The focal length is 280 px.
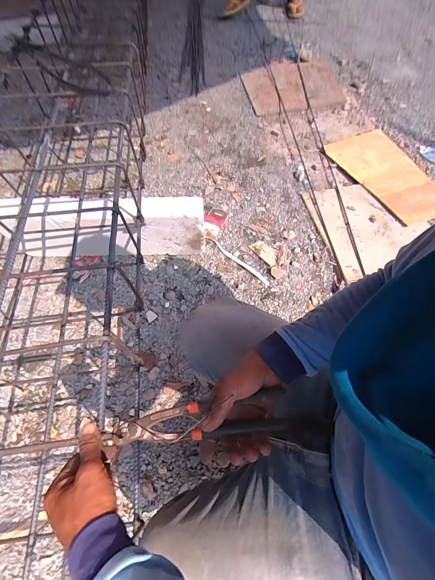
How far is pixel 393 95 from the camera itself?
144.8 centimetres

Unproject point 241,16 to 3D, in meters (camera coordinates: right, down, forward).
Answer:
(0.147, -1.703, 1.727)

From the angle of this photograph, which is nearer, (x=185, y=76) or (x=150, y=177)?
(x=150, y=177)

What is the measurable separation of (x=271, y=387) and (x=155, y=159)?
3.544ft

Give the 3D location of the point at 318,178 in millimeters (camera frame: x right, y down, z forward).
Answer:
(401, -446, 1105)

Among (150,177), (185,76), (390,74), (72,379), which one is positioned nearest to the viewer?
(72,379)

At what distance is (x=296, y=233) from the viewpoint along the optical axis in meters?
0.972

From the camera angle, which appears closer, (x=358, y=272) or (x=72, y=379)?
(x=72, y=379)

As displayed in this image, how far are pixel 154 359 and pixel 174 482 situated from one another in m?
0.299

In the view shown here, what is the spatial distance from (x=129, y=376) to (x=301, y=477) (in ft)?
1.693

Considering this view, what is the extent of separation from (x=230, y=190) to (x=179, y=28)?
1.362 metres

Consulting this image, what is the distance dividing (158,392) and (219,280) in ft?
1.245

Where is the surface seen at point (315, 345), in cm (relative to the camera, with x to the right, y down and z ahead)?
(13.1, 7.4, 37.2)

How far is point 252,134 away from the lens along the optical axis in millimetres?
1228

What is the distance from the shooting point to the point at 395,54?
171.9cm

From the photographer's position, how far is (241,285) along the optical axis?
35.06 inches

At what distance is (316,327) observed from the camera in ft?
1.233

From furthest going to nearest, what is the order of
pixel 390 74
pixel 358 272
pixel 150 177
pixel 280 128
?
1. pixel 390 74
2. pixel 280 128
3. pixel 150 177
4. pixel 358 272

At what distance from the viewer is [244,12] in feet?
5.795

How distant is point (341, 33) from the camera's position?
6.206 feet

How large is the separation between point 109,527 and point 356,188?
119.5cm

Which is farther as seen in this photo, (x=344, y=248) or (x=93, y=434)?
(x=344, y=248)

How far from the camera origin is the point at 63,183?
1.085 meters
